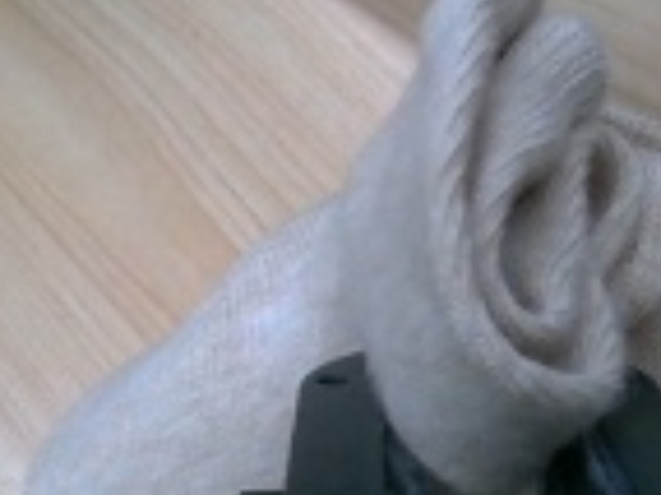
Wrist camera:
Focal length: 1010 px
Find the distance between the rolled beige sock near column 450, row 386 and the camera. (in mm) 78 mm
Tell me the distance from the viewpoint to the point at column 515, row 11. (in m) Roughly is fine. 0.08 m
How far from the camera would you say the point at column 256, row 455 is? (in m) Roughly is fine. 0.09 m
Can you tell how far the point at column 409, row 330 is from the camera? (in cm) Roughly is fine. 8 cm
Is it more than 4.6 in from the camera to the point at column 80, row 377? yep
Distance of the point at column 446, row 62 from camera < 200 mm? yep
